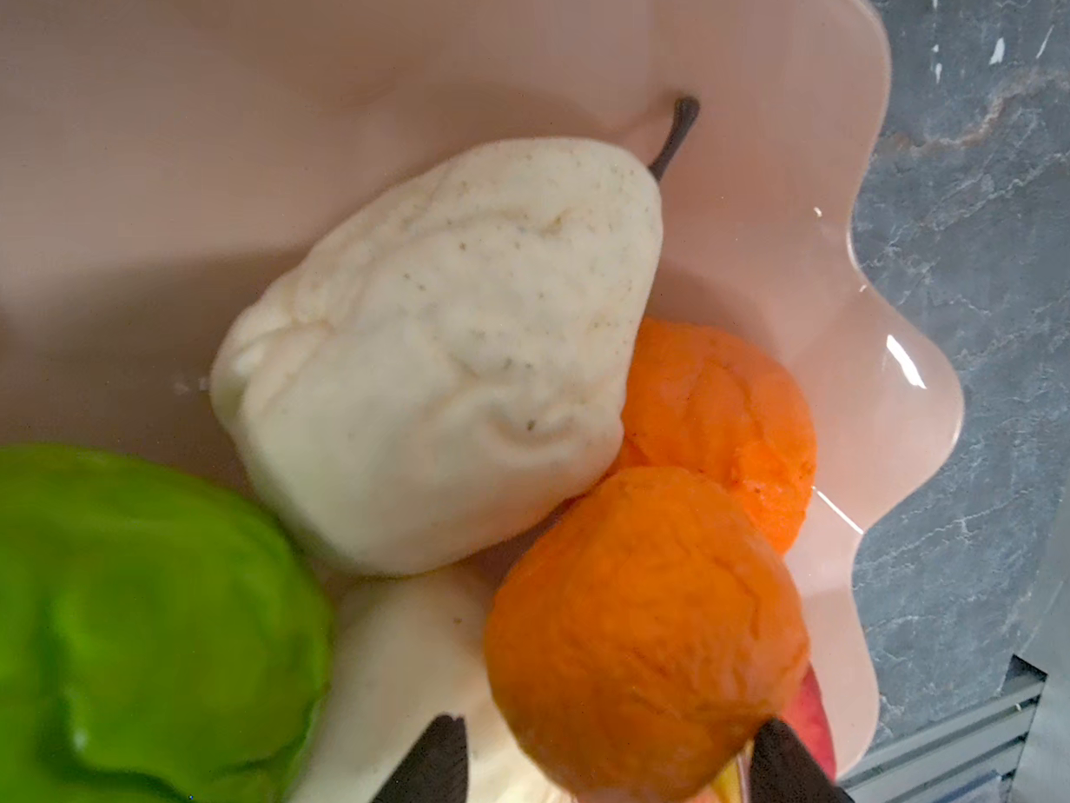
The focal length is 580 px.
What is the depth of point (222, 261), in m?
0.11
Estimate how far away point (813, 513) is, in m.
0.18
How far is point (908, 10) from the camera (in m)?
0.21
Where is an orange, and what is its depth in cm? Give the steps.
Location: (643, 629)
Edges: (528, 754), (758, 530)
Size in pixels = sqrt((758 - 528)**2 + (754 - 530)**2) = 321 px
True size ~ 4.9 cm
Distance from the camera = focal length * true size / size in pixels = 580 * 4.9 / 321 = 8.9 cm
